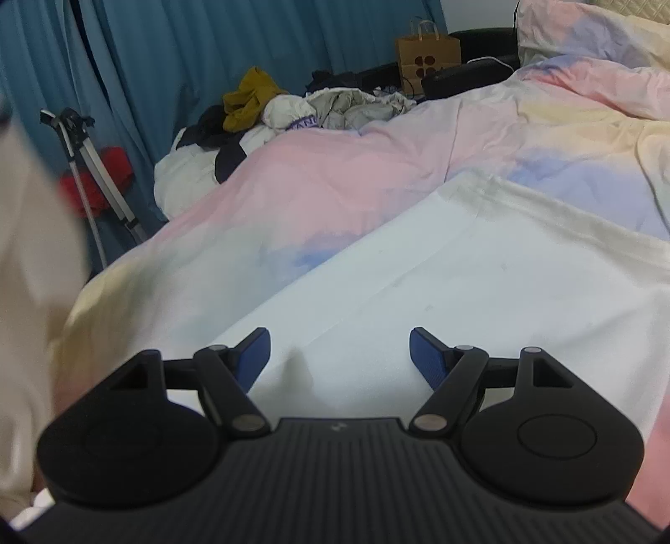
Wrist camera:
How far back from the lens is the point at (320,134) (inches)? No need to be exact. That's 18 inches.
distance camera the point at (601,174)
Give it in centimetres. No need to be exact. I'd say 26 centimetres.
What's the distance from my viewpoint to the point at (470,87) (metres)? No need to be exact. It's 0.85 metres away.
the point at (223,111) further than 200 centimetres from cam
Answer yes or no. No
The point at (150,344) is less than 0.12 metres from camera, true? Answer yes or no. No
